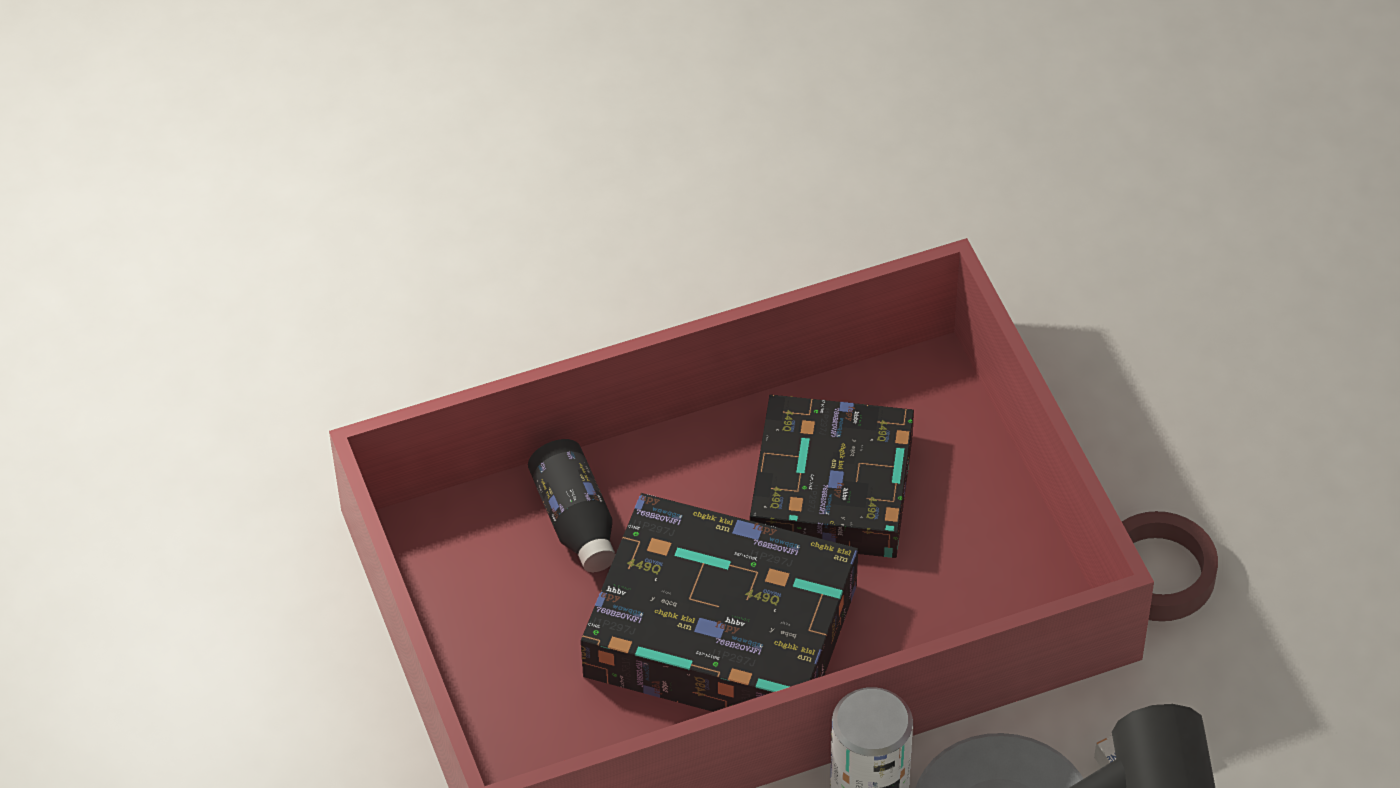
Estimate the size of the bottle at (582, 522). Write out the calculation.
Physical span ≈ 12.8 cm
Endpoints: (548, 443), (603, 569)
Span in pixels = sqrt((603 - 548)^2 + (569 - 443)^2) = 137 px
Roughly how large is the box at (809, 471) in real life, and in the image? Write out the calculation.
Physical span ≈ 13.1 cm
Endpoints: (758, 464), (905, 484)
Span in pixels = sqrt((905 - 758)^2 + (484 - 464)^2) = 148 px
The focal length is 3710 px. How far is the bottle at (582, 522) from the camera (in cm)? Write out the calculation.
Depth = focal length * physical span / span in pixels = 3710 * 12.8 / 137 = 346.6 cm
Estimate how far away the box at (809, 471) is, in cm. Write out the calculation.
Depth = focal length * physical span / span in pixels = 3710 * 13.1 / 148 = 328.4 cm
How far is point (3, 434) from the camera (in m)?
3.362
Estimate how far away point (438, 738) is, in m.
3.096
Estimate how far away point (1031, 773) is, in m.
3.122
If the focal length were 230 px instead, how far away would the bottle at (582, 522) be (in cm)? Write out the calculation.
Depth = focal length * physical span / span in pixels = 230 * 12.8 / 137 = 21.5 cm
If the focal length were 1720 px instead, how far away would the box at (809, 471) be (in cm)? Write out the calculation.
Depth = focal length * physical span / span in pixels = 1720 * 13.1 / 148 = 152.2 cm
